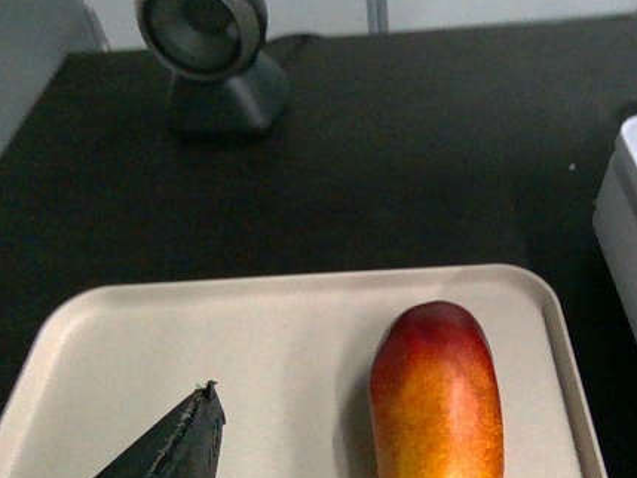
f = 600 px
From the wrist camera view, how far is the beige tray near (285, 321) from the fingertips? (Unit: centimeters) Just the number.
26.6

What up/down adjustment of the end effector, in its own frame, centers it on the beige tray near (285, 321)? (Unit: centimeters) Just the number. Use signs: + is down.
14.2

